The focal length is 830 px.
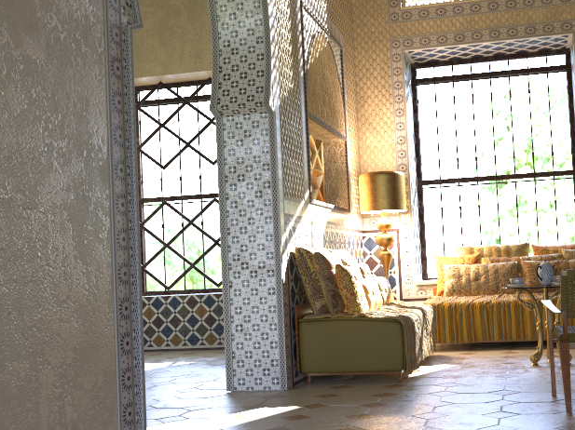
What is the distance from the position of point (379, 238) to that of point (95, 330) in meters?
8.14

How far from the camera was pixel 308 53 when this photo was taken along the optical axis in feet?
36.3

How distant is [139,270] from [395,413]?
2811mm

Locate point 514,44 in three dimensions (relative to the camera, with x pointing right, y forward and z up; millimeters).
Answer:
(3855, 13765, 2903)

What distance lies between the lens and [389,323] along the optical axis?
30.2ft

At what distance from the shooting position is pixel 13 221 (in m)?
4.58

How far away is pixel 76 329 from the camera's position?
16.8ft

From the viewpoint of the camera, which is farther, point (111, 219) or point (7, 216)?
point (111, 219)

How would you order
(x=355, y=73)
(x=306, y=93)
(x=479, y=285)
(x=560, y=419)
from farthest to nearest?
1. (x=355, y=73)
2. (x=479, y=285)
3. (x=306, y=93)
4. (x=560, y=419)

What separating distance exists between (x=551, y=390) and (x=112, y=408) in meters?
4.57

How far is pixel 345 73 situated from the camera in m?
13.4

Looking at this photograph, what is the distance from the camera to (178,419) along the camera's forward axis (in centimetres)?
771

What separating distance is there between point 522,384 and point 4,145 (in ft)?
19.6

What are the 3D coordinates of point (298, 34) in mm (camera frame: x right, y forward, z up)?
(149, 10648, 2316)

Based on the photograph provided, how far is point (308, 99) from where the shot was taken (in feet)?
35.7

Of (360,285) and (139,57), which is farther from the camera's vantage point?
(139,57)

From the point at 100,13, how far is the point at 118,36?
0.26m

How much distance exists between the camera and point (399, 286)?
13789 millimetres

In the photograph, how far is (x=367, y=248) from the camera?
13983 millimetres

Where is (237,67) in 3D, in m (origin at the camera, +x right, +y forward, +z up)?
(-0.56, 9.41, 1.67)

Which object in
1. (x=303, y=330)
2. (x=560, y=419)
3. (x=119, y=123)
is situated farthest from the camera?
(x=303, y=330)

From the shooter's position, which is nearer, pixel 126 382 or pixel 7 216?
pixel 7 216

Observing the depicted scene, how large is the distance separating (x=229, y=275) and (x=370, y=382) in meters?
2.02
